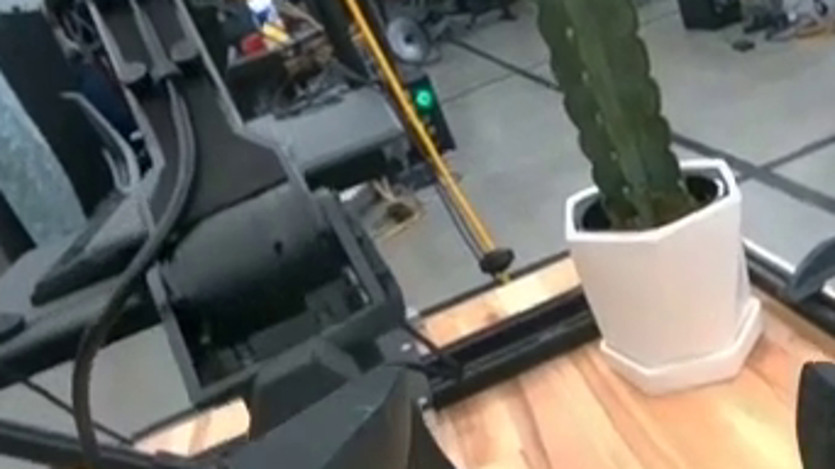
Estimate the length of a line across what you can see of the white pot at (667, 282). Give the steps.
Real span ≈ 12.2 cm
Opposite edges: (589, 303), (747, 259)
Apparent span = √((747 − 589)² + (303 − 259)²) = 164 px
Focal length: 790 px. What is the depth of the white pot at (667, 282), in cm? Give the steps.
Depth = focal length × real span / apparent span = 790 × 12.2 / 164 = 58.8 cm
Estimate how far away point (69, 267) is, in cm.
118.5
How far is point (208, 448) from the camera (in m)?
0.758
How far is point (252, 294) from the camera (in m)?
0.298
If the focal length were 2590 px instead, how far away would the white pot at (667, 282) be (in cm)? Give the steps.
Depth = focal length × real span / apparent span = 2590 × 12.2 / 164 = 192.7 cm
